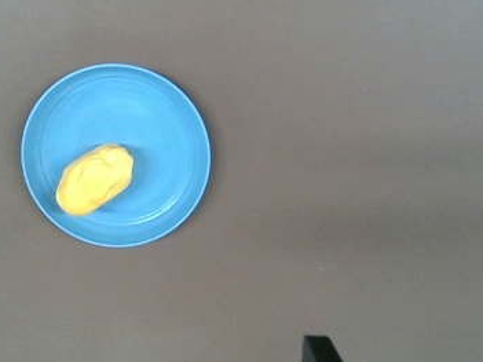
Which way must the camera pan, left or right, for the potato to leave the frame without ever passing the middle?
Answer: right
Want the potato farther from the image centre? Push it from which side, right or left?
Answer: right
